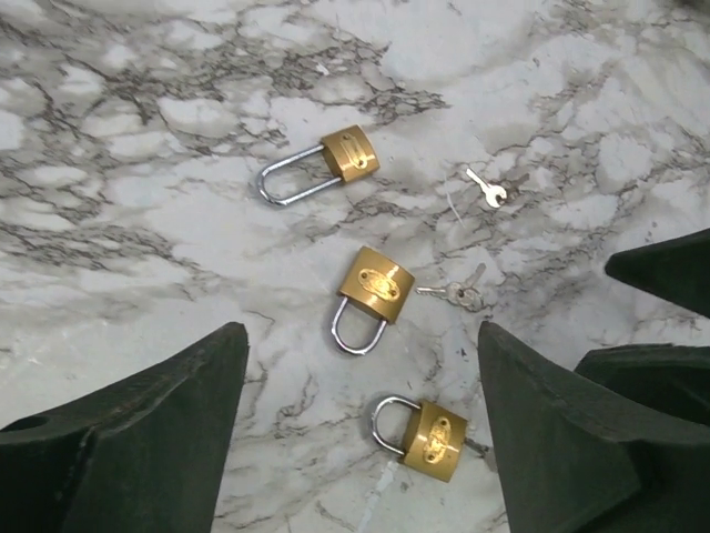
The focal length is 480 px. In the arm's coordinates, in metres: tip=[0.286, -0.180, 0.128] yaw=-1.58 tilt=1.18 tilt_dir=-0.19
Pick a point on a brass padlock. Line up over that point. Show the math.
Brass padlock: at (378, 282)
Spot straight below the gripper: (280, 363)
Gap right in the image ~ 0.050 m
Gap up in the image ~ 0.045 m
Image right, in the arm's axes = (cos(yaw), sin(yaw)) = (cos(-1.58), sin(-1.58)) = (-0.009, -1.000)
Image up, in the arm's axes = (-sin(yaw), cos(yaw)) = (1.000, -0.009)
Move = gap right * image right + gap up * image up = 0.050 * (-0.009, -1.000) + 0.045 * (1.000, -0.009) = (0.045, -0.050) m
Target = tip + move = (0.286, -0.180) + (0.045, -0.050) = (0.331, -0.230) m
Distance to move = sqrt(0.045**2 + (-0.050)**2) = 0.067 m
Lined up before moving (within 0.02 m)? 0.067 >= 0.02, so no
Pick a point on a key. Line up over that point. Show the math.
Key: at (496, 194)
Spot straight below the gripper: (280, 363)
Gap right in the image ~ 0.143 m
Gap up in the image ~ 0.119 m
Image right, in the arm's axes = (cos(yaw), sin(yaw)) = (cos(-1.58), sin(-1.58)) = (-0.009, -1.000)
Image up, in the arm's axes = (-sin(yaw), cos(yaw)) = (1.000, -0.009)
Move = gap right * image right + gap up * image up = 0.143 * (-0.009, -1.000) + 0.119 * (1.000, -0.009) = (0.118, -0.144) m
Target = tip + move = (0.286, -0.180) + (0.118, -0.144) = (0.404, -0.324) m
Distance to move = sqrt(0.118**2 + (-0.144)**2) = 0.186 m
Lined up before moving (within 0.02 m)? 0.186 >= 0.02, so no
